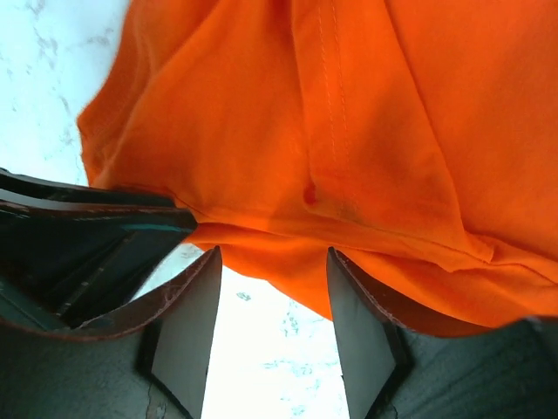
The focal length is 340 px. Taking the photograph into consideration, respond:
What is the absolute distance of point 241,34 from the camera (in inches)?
6.22

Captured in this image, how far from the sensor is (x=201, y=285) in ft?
0.367

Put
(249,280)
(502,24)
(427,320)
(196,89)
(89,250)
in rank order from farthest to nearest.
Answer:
(249,280) → (196,89) → (89,250) → (502,24) → (427,320)

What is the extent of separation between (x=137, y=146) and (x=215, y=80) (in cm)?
5.8

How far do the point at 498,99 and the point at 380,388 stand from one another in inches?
4.83

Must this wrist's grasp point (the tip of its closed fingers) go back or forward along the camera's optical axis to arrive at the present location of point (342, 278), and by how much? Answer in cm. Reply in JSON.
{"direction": "back", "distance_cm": 3.5}

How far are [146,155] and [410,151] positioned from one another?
0.138 metres

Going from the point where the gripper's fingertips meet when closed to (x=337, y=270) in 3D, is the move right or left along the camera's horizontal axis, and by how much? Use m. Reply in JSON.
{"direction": "right", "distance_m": 0.024}

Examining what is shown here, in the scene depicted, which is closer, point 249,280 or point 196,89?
point 196,89

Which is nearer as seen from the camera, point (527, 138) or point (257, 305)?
point (527, 138)

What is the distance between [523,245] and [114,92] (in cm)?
22.7

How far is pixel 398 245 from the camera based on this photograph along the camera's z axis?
0.159 metres

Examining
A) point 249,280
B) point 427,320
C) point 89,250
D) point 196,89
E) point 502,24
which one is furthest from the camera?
point 249,280

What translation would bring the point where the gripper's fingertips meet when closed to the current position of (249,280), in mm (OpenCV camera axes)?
(-15, 23, 65)

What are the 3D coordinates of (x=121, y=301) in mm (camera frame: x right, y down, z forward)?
(-74, 44, 162)

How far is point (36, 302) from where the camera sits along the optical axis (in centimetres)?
12.7

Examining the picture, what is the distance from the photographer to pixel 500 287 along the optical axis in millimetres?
155

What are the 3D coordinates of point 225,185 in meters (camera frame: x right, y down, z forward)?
(-0.028, -0.014, 0.186)

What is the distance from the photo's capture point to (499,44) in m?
0.129

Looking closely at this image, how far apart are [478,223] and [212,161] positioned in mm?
133

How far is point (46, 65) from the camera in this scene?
218 millimetres

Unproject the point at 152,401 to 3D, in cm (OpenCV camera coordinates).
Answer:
(-2.6, 3.9, 6.9)

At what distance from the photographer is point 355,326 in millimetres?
96

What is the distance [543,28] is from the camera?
0.406ft

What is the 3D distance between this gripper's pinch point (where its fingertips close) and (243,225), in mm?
43

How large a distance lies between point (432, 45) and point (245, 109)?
0.087 metres
